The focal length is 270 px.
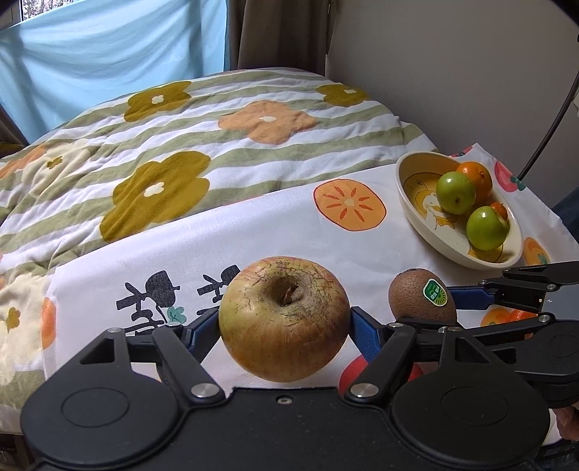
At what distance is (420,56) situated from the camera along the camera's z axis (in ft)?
2.466

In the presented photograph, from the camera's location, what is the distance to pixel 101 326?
19.0 centimetres

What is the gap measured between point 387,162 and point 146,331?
2.208 feet

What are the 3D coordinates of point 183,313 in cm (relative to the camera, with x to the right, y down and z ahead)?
(-8.4, 5.1, 20.8)

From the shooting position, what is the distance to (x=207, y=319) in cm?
12.3

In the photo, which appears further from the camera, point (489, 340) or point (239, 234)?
point (239, 234)

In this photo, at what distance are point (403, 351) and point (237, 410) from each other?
55 millimetres

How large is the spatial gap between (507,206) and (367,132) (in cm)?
55.6

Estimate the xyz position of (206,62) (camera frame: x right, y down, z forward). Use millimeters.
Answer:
(-422, -1016, 1153)

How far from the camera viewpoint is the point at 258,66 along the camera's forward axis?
3.800ft

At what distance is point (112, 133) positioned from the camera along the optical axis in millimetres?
709

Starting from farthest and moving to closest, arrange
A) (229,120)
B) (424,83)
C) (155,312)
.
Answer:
(424,83) > (229,120) > (155,312)

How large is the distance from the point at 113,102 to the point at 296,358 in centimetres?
118.0

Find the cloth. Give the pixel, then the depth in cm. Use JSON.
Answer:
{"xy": [274, 232], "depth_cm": 26.6}

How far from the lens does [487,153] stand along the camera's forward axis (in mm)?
387

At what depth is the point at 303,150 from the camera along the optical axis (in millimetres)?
672

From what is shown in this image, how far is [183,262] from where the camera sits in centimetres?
23.8

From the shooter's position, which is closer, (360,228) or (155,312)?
(155,312)
